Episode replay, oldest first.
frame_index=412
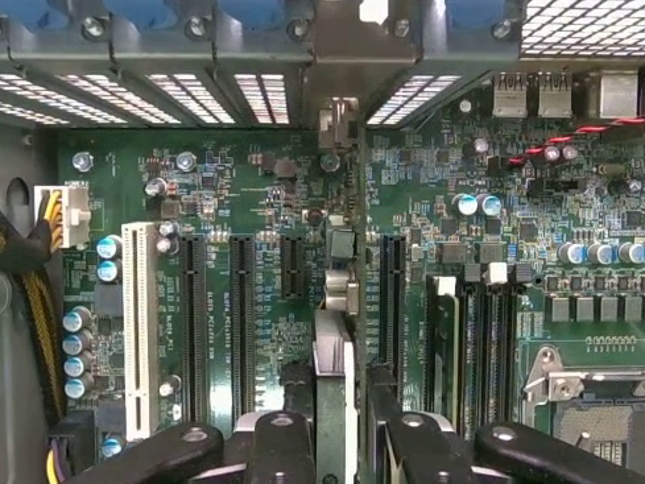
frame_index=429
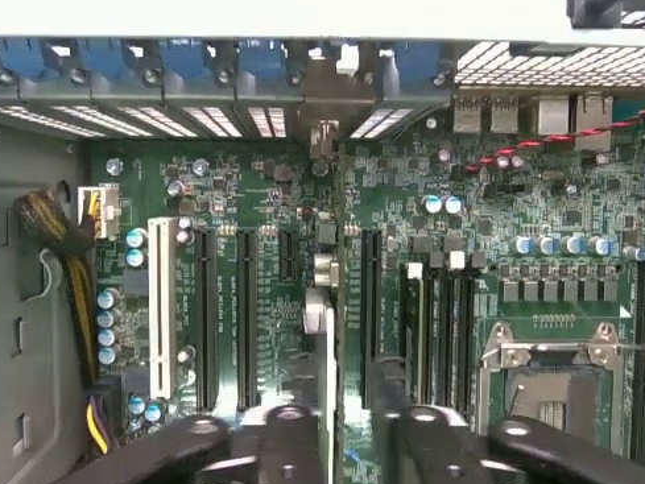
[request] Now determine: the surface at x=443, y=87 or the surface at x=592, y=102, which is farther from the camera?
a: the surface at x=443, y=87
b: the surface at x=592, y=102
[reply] b: the surface at x=592, y=102
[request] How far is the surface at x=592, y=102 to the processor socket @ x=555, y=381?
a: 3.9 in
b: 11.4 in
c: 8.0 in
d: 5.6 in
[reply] d: 5.6 in
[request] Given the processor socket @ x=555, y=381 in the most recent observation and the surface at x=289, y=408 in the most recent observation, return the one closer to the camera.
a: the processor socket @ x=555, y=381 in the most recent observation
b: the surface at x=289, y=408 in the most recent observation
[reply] b: the surface at x=289, y=408 in the most recent observation
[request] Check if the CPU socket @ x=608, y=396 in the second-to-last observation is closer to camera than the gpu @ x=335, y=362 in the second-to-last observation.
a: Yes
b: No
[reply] b: No
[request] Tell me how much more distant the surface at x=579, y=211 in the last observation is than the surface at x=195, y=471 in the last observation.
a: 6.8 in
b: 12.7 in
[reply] a: 6.8 in
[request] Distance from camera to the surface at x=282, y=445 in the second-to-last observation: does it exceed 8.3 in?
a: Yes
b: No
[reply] b: No
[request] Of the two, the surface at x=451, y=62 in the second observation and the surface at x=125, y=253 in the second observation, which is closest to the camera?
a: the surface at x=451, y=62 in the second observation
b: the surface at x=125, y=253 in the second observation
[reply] a: the surface at x=451, y=62 in the second observation
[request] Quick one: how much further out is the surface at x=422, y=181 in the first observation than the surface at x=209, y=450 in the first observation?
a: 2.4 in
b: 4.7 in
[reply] b: 4.7 in
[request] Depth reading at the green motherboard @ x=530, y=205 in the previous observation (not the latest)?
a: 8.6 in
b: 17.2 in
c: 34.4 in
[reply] a: 8.6 in
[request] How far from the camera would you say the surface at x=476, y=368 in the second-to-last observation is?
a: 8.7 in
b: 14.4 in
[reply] a: 8.7 in
